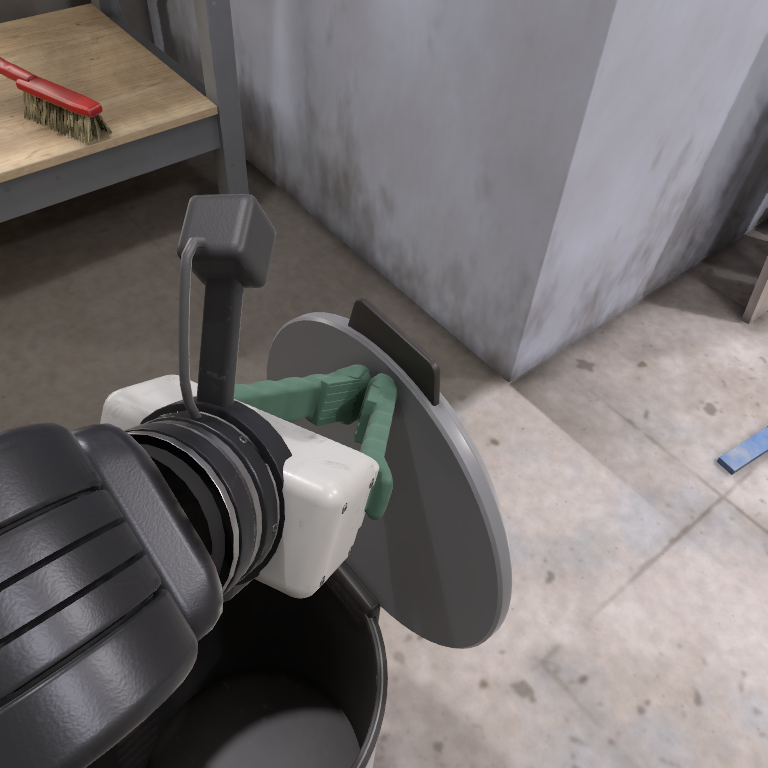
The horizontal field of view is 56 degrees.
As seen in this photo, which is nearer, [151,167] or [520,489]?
[520,489]

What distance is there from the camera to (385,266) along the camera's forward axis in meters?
1.34

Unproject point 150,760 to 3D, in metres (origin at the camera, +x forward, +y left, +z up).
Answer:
(0.781, 0.251, -0.405)

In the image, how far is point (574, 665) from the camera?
0.90 meters

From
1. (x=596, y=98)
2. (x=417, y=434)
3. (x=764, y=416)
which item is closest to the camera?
(x=417, y=434)

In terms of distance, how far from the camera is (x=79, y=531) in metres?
0.17

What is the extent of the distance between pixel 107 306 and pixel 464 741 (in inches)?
35.79

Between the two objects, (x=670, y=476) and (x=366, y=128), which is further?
(x=366, y=128)

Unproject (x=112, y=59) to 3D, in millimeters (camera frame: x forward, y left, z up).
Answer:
(1357, 508, 607)

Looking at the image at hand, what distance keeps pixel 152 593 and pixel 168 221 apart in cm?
136.8

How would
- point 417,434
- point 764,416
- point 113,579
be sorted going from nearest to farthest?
point 113,579
point 417,434
point 764,416

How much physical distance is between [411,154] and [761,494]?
2.435 feet

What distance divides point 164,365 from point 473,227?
54.5 cm

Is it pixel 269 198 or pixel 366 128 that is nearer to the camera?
pixel 366 128

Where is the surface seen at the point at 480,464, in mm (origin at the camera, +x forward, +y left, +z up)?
(396, -53, -44)

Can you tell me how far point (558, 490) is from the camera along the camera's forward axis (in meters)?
1.07

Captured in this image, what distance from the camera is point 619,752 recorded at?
83.8cm

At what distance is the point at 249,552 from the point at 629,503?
0.93 meters

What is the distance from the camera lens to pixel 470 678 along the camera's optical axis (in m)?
0.88

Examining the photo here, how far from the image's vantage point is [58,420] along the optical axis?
3.626ft

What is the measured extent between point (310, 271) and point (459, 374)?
0.36 m

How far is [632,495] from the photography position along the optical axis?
1073mm

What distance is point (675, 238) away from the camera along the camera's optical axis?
128.4 centimetres
